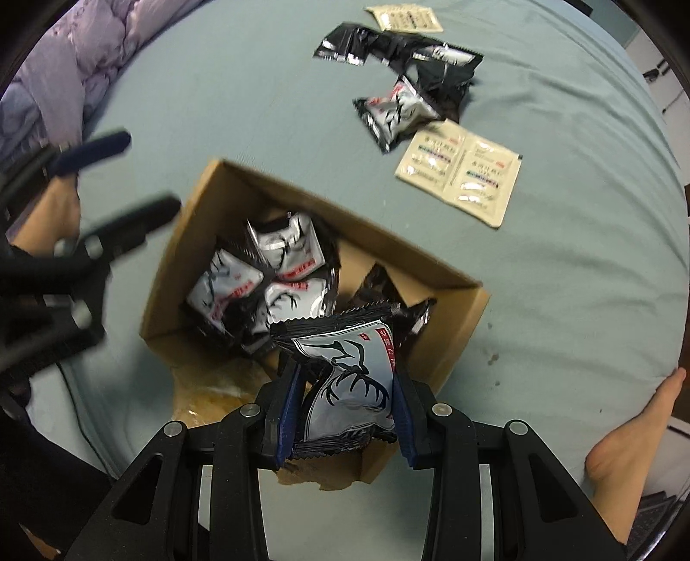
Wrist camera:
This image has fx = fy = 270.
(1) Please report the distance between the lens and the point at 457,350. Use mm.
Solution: 112 mm
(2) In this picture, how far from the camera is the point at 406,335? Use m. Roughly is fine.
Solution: 0.16 m
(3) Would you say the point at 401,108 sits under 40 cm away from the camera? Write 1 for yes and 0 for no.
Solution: 1
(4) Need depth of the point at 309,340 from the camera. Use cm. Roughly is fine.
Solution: 10 cm
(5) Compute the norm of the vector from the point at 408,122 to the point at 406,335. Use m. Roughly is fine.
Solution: 0.16 m
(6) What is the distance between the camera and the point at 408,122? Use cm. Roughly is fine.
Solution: 17 cm
